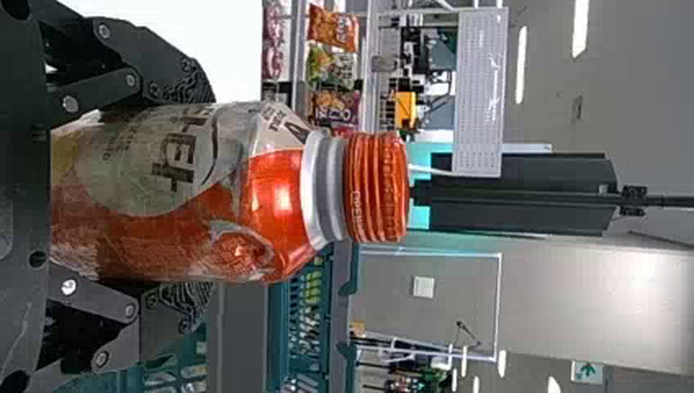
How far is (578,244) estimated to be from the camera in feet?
6.770

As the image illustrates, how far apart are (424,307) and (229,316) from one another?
2.186 meters

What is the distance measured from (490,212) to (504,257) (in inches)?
31.68

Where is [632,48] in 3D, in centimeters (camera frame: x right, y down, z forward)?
(239.0, -123.0, 293.9)

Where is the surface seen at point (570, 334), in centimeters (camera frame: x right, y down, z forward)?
(131.7, 82.5, 207.2)

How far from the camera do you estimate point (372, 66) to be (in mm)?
1454

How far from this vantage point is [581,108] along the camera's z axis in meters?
3.591

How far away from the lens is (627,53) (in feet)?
9.828

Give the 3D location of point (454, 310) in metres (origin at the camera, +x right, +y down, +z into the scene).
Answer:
(0.673, 0.725, 2.224)

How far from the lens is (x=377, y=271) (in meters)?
2.335

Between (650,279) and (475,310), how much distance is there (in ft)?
3.174

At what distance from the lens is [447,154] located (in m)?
1.605

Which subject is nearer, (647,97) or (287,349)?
(287,349)

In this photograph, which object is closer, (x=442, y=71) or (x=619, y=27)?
(x=619, y=27)

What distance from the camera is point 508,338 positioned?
2.159 m

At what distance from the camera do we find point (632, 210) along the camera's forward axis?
1.319m

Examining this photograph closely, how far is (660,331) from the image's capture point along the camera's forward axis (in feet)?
6.462

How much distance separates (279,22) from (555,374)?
4263 millimetres

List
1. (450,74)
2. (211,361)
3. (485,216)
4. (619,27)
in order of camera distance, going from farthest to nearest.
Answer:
(450,74), (619,27), (485,216), (211,361)

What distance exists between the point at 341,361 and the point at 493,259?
1.854m

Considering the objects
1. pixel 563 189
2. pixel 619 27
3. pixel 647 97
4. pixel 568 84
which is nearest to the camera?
pixel 563 189

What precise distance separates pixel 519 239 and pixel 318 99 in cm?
147.1

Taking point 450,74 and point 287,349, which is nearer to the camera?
point 287,349
